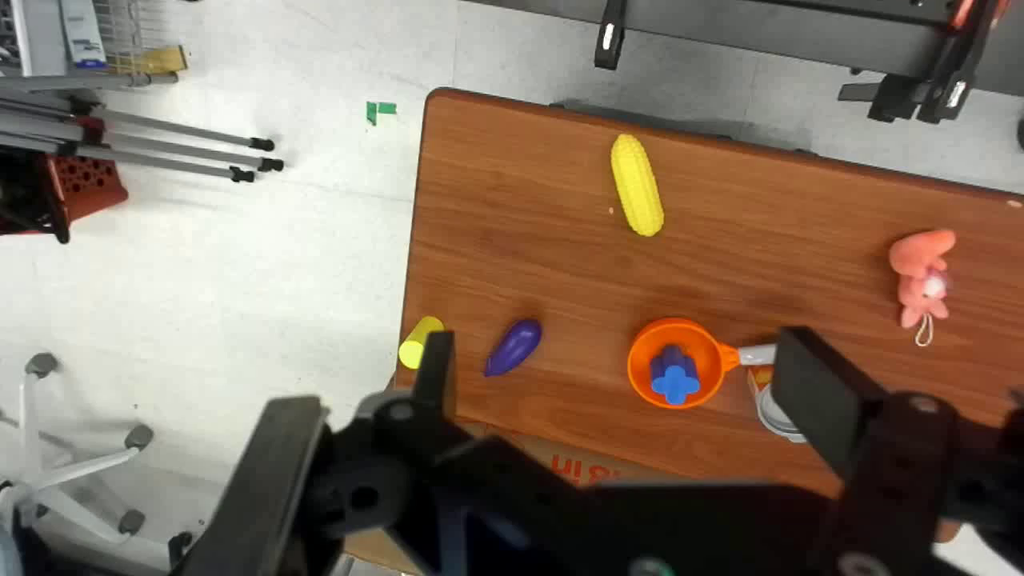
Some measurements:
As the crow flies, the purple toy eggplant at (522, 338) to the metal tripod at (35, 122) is 93 cm.
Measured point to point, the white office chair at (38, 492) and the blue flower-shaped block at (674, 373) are 214 cm apart.
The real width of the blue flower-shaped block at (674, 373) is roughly 5 cm.
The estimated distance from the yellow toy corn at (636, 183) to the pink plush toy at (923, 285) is 26 cm.
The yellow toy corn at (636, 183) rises 3 cm from the work surface.
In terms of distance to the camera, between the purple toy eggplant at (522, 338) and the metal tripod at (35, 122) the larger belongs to the metal tripod.
